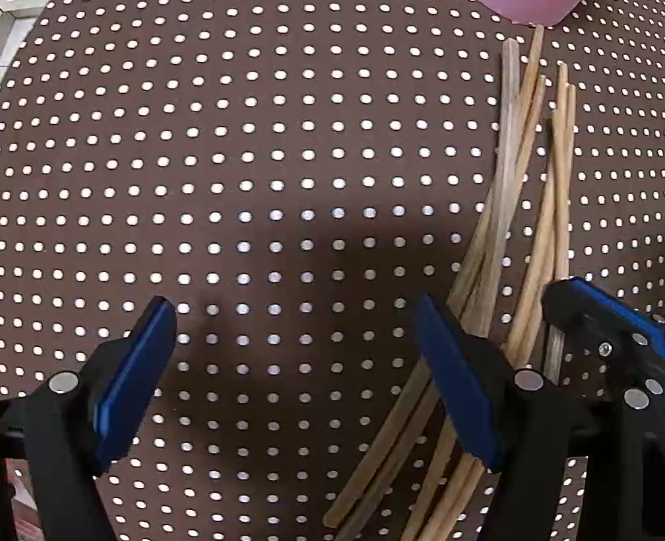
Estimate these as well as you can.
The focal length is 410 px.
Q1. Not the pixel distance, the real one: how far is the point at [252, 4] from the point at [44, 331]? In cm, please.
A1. 17.7cm

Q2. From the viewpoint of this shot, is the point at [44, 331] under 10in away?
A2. yes

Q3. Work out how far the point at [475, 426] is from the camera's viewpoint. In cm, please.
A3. 8.0cm

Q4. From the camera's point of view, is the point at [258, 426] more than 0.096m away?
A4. yes

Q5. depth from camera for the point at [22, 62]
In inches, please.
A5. 5.6in

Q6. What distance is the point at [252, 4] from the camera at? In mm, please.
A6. 156mm

